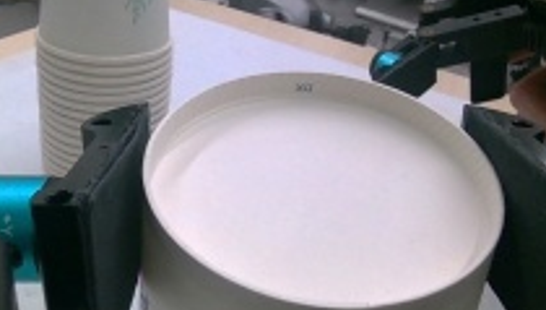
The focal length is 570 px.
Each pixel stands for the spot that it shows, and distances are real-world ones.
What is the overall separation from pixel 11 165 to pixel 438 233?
1.095 ft

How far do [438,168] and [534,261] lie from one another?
0.020 m

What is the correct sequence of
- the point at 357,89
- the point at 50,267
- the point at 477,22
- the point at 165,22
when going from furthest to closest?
the point at 165,22 → the point at 477,22 → the point at 357,89 → the point at 50,267

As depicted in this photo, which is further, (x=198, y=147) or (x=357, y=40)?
(x=357, y=40)

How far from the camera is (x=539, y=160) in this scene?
0.276ft

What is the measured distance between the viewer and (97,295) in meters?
0.075

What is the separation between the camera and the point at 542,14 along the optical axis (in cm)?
25.7

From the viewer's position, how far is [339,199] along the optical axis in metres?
0.085

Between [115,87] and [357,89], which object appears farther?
[115,87]

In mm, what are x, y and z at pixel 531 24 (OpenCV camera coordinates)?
(118, -60, 260)

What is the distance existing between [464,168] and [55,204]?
0.063 m

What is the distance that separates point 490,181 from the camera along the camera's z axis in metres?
0.088

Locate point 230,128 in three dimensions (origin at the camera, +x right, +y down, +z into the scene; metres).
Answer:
(-0.007, -0.004, 0.095)

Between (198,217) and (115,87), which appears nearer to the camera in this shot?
(198,217)

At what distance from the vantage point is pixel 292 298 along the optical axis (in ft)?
0.221

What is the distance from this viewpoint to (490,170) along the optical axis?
8.9cm

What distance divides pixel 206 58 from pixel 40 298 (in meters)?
0.326

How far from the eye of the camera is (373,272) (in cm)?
7.5

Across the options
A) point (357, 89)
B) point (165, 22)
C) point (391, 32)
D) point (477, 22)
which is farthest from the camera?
point (391, 32)

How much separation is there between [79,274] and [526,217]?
0.064 metres

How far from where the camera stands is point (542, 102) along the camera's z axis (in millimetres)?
284

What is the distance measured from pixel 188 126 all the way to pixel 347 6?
297.4 centimetres

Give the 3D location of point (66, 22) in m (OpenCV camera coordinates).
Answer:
(-0.100, -0.064, 0.267)
